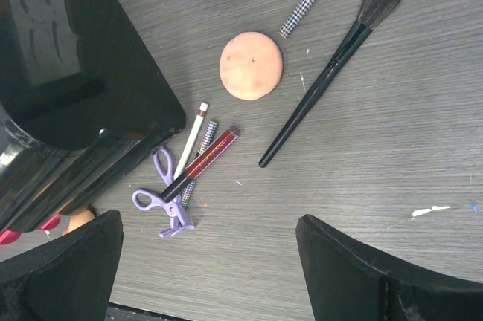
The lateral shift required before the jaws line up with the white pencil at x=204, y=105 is 0.7 centimeters left.
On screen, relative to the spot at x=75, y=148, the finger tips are lower.
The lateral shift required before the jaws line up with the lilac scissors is 3.4 centimeters left.
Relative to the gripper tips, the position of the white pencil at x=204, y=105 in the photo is higher.
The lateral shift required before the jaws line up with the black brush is 11.4 centimeters right.
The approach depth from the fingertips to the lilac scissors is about 10.9 centimeters.
